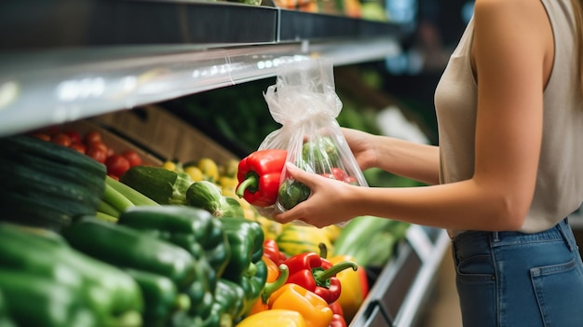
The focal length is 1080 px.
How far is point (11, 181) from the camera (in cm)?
127.6
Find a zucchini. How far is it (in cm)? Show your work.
Pixel: (61, 170)
Edges: (3, 157), (103, 183)
Size in pixels = √((103 - 3)² + (183 - 157)²) = 103 px
True size ≈ 12.8 cm
Distance from the camera = focal length × true size / size in pixels = 1080 × 12.8 / 103 = 134.2 cm
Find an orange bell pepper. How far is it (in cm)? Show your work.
Pixel: (351, 287)
Edges: (347, 255), (353, 317)
Size in pixels = √((353 - 347)² + (317 - 255)²) = 62 px
True size ≈ 10.6 cm
Distance from the camera = focal length × true size / size in pixels = 1080 × 10.6 / 62 = 184.6 cm
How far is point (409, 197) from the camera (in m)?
1.45
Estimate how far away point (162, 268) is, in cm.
114.9
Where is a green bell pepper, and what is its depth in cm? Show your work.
Pixel: (132, 250)
Edges: (67, 227), (196, 274)
Size in pixels = √((196 - 67)² + (274 - 227)²) = 137 px
True size ≈ 14.9 cm
Distance from the camera = focal length × true size / size in pixels = 1080 × 14.9 / 137 = 117.5 cm
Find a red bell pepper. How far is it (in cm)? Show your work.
Pixel: (317, 274)
Edges: (283, 263), (339, 282)
Size in pixels = √((339 - 283)² + (282 - 263)²) = 59 px
True size ≈ 9.4 cm
Distance from the camera = focal length × true size / size in pixels = 1080 × 9.4 / 59 = 172.1 cm
